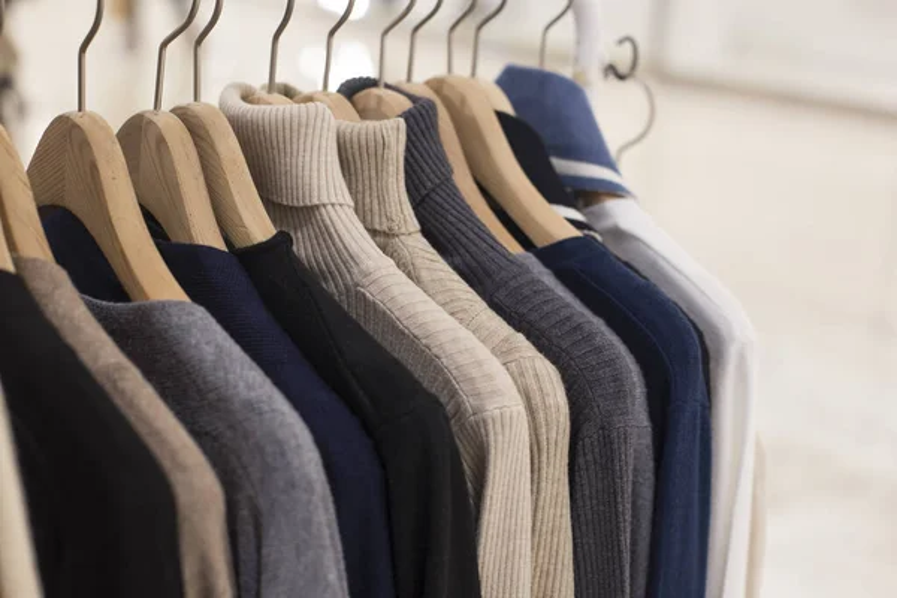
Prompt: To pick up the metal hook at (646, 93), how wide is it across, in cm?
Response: 4.9 centimeters.

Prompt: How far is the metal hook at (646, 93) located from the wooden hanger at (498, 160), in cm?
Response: 39.3 centimeters.

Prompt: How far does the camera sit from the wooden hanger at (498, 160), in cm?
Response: 112.2 centimeters.

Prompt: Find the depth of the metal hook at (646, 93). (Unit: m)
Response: 1.469 meters.

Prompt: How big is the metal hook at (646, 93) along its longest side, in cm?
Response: 10.0 centimeters.

